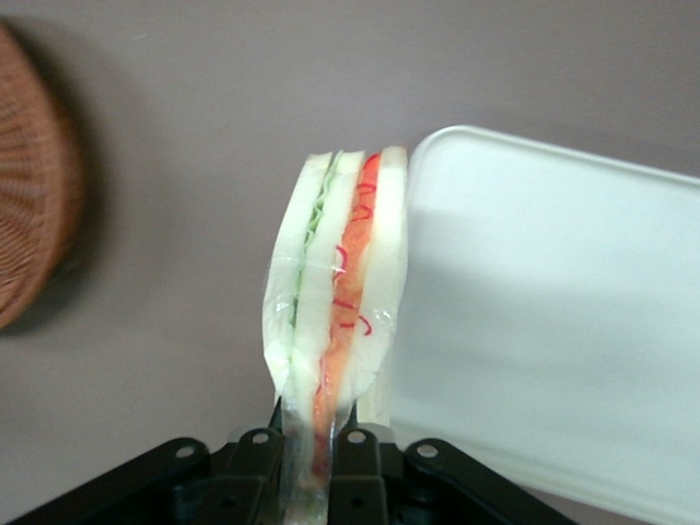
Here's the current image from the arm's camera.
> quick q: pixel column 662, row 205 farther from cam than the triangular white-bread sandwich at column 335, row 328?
Yes.
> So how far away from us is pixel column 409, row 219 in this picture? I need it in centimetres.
33.0 cm.
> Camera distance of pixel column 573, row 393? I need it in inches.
13.2 in.
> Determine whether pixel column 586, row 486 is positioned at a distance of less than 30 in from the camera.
Yes.
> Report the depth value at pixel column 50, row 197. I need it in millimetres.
316 mm.
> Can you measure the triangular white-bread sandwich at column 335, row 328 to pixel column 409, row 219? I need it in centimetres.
20.9 cm.
